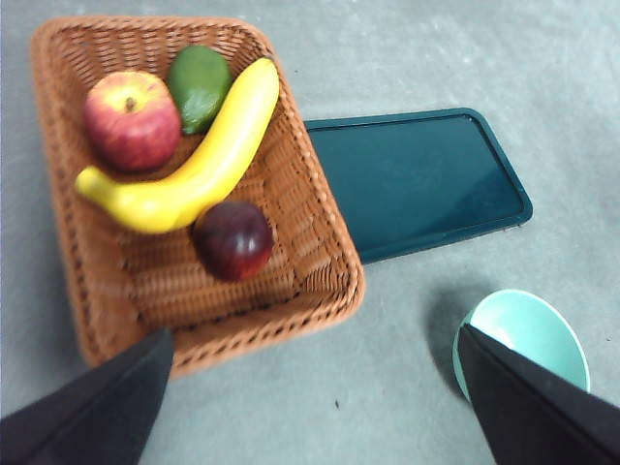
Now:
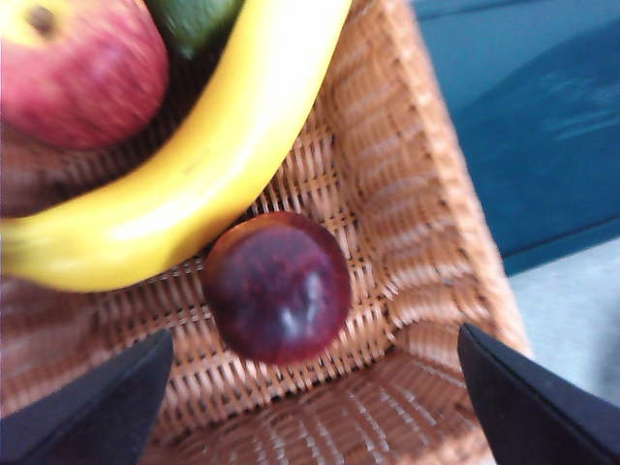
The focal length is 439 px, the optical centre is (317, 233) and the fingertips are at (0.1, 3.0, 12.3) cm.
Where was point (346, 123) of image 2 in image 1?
[271, 172]
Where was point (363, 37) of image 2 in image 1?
[279, 128]
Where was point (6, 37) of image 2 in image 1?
[112, 107]
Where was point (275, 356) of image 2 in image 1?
[230, 261]
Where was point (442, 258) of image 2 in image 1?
[320, 230]
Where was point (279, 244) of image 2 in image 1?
[235, 206]
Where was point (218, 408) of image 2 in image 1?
[195, 317]
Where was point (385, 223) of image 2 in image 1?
[292, 221]
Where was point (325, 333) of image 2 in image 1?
[259, 251]
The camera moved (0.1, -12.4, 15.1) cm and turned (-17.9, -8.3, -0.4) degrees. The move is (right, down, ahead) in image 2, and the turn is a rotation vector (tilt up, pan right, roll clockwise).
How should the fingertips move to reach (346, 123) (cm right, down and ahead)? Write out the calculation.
Same point in image 1: (271, 172)
Lens distortion: small
Without the rotation = (271, 172) rotated by (17.9, 8.3, 0.4) degrees = (335, 21)
Disparity in y = 21 - 123 = -102 px
Pixels from centre = 21 - 233 = -212 px
Depth = (focal length × move down - pixels from centre × move ahead) / disparity = (439 × (-12.4) - (-212) × 15.1) / (-102) = (-5443.6 - (-3201.2)) / (-102) = -2242.4 / (-102) = 22.0 cm
Right of the camera = (x - centre x) × depth / focal length = (346 - 317) × 22.0 / 439 = 1.5 cm
Down from the camera = (y - centre y) × depth / focal length = (123 - 233) × 22.0 / 439 = -5.5 cm
From the fingertips = (right, down, depth) - fingertips = (1.5, -5.5, 22.0) - (0.1, 3.0, 12.3) = (1.4, -8.5, 9.7) cm
Between the fingers? no
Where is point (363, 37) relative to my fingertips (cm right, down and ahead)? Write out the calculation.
Same point in image 1: (279, 128)
Lens distortion: small
Without the rotation = (279, 128) rotated by (17.9, 8.3, 0.4) degrees = (344, -34)
Disparity in y = -34 - 37 = -71 px
Pixels from centre = -34 - 233 = -267 px
Depth = (focal length × move down - pixels from centre × move ahead) / disparity = (439 × (-12.4) - (-267) × 15.1) / (-71) = (-5443.6 - (-4031.7)) / (-71) = -1411.9 / (-71) = 19.9 cm
Right of the camera = (x - centre x) × depth / focal length = (363 - 317) × 19.9 / 439 = 2.1 cm
Down from the camera = (y - centre y) × depth / focal length = (37 - 233) × 19.9 / 439 = -8.9 cm
From the fingertips = (right, down, depth) - fingertips = (2.1, -8.9, 19.9) - (0.1, 3.0, 12.3) = (2.0, -11.9, 7.6) cm
Between the fingers? no
